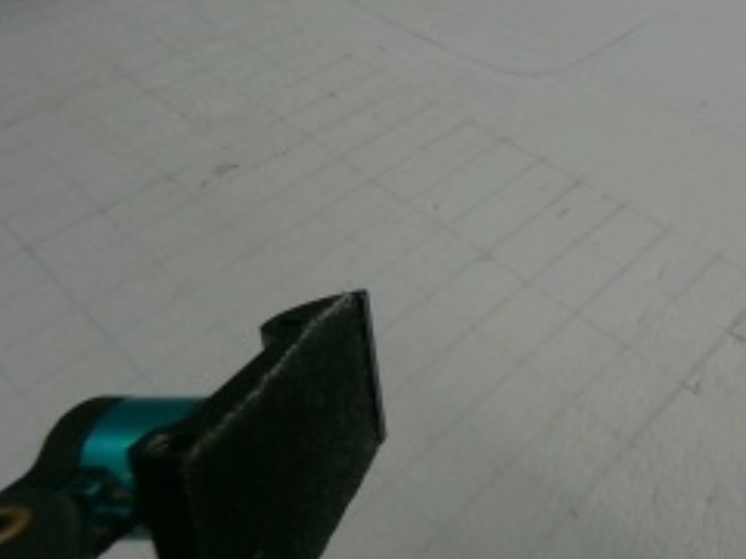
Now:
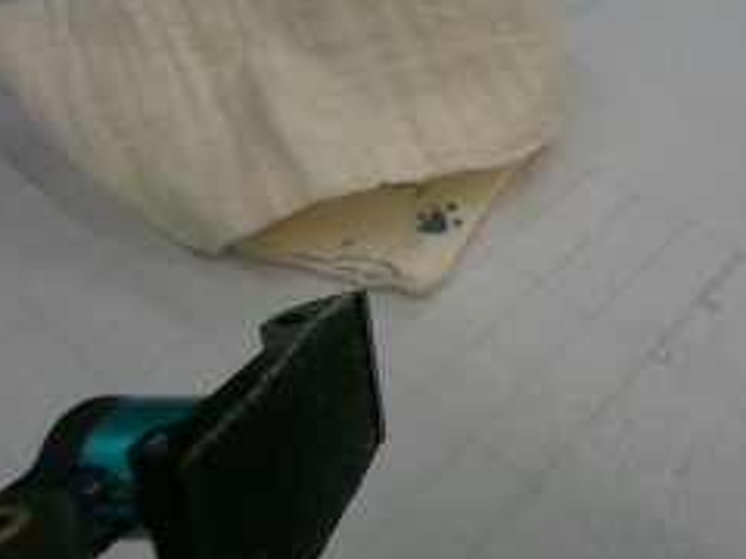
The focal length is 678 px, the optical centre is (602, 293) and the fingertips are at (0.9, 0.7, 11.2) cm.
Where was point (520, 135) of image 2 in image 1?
[554, 169]
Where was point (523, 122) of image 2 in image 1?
[557, 157]
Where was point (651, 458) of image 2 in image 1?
[683, 484]
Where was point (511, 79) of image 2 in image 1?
[543, 115]
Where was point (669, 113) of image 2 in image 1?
[697, 148]
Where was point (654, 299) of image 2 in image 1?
[685, 330]
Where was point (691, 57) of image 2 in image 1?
[717, 94]
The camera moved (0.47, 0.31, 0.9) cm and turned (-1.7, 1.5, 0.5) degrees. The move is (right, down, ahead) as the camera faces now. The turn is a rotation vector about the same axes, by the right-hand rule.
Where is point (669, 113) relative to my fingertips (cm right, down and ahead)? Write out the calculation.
In image 1: (697, 148)
Lens distortion: small
Without the rotation = (697, 148) rotated by (1.7, -1.5, -0.5) degrees = (678, 127)
Disparity in y = 127 − 113 = 14 px
Pixels from centre = 127 − 293 = -166 px
Depth = (focal length × move down − pixels from centre × move ahead) / disparity = (678 × 0.31 − (-166) × 0.9) / 14 = (210.18 − (-149.4)) / 14 = 359.58 / 14 = 25.7 cm
Right of the camera = (x − centre x) × depth / focal length = (669 − 602) × 25.7 / 678 = 2.5 cm
Down from the camera = (y − centre y) × depth / focal length = (113 − 293) × 25.7 / 678 = -6.8 cm
Offset = (right, down, depth) − fingertips = (2.5, -6.8, 25.7) − (0.9, 0.7, 11.2) = (1.6, -7.5, 14.5) cm
Between the fingers? no
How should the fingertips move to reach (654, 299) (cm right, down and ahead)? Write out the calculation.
In image 1: (685, 330)
Lens distortion: small, but there's too little parallax to triangulate reliably
Depth ≈ 19.2 cm
Right of the camera = (x − centre x) × depth / focal length = (654 − 602) × 19.2 / 678 = 1.5 cm
Down from the camera = (y − centre y) × depth / focal length = (299 − 293) × 19.2 / 678 = 0.2 cm
Offset = (right, down, depth) − fingertips = (1.5, 0.2, 19.2) − (0.9, 0.7, 11.2) = (0.6, -0.5, 8.0) cm
Between the fingers? no
